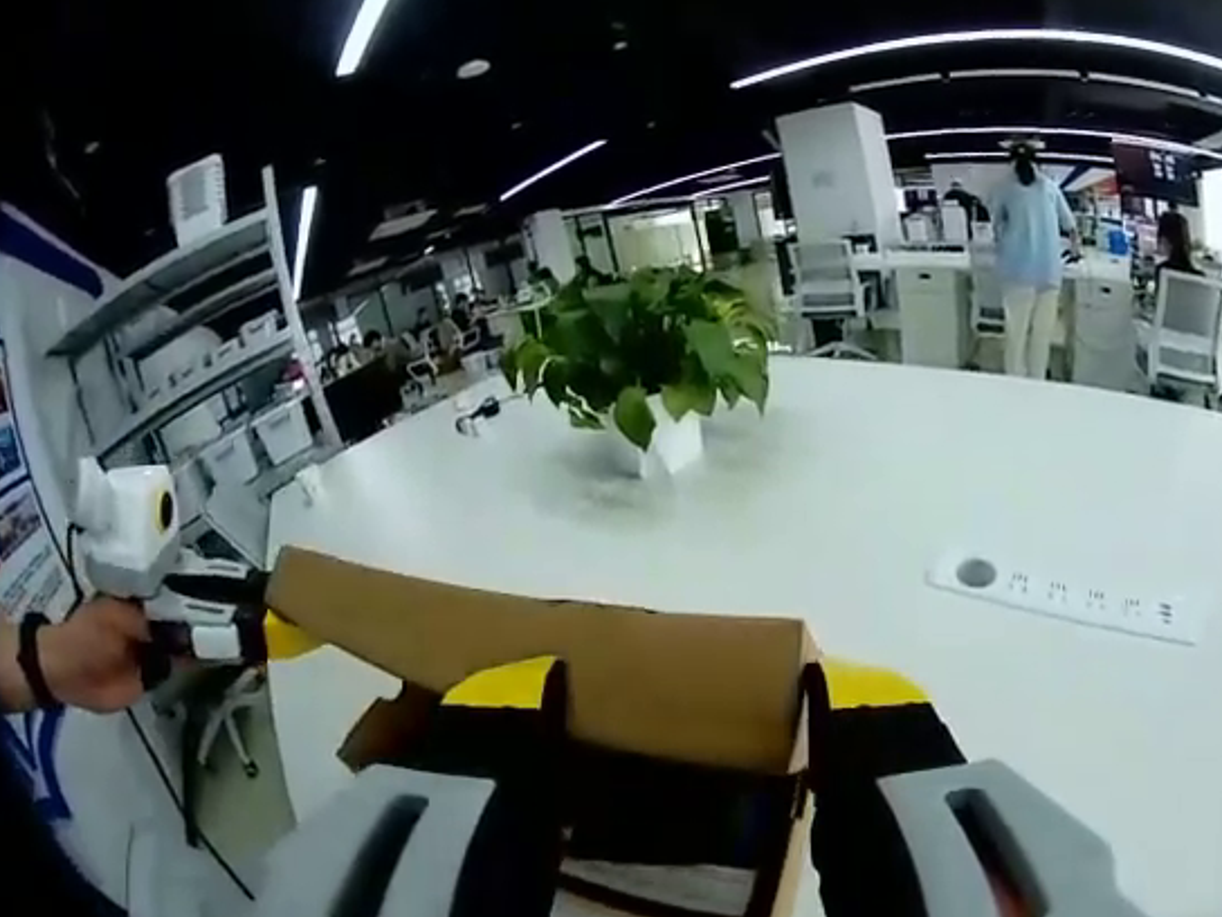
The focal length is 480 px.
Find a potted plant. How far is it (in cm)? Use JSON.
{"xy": [636, 365], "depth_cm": 57.0}
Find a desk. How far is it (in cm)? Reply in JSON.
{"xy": [908, 486], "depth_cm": 52.6}
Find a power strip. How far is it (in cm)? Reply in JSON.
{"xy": [1063, 594], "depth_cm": 31.1}
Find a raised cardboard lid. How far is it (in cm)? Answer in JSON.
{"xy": [663, 686], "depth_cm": 10.5}
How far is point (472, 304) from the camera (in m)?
5.748
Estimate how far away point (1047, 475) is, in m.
0.463
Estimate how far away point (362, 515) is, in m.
0.791
